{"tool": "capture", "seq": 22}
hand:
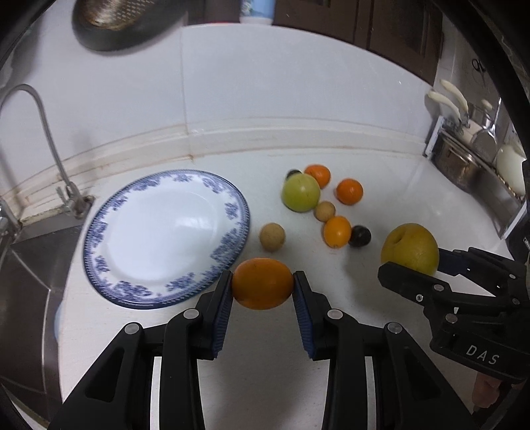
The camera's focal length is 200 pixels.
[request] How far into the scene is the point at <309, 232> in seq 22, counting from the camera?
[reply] 240 mm
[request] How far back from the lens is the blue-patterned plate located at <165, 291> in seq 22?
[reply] 163 mm
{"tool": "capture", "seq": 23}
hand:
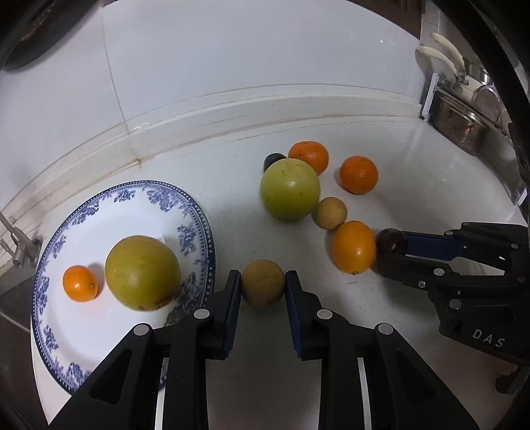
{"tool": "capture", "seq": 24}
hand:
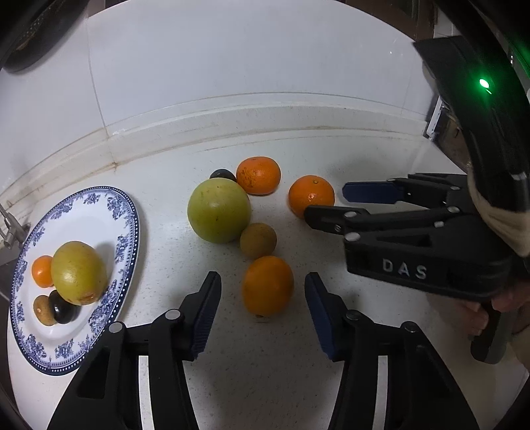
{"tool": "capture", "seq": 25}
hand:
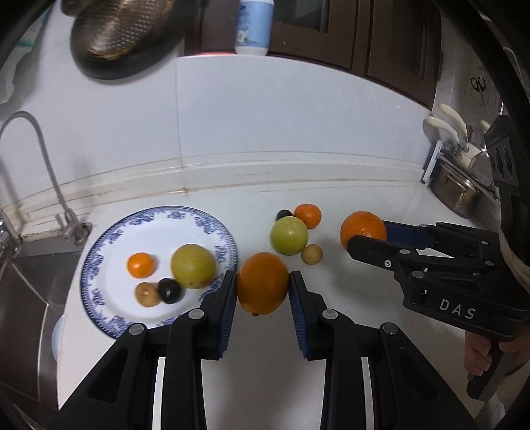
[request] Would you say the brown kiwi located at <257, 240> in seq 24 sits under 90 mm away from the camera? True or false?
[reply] false
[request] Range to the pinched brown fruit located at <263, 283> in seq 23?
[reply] 107 mm
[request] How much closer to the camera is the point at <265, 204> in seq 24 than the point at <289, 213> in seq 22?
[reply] 67 mm
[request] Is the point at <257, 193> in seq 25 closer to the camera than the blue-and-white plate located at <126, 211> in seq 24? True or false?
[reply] false
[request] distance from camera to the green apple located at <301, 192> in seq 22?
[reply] 239 mm
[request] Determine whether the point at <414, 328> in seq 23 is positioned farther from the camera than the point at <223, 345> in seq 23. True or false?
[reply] true
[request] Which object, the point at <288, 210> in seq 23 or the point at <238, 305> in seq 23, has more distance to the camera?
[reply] the point at <288, 210> in seq 23
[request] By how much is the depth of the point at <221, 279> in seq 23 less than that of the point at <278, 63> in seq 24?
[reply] 89 mm
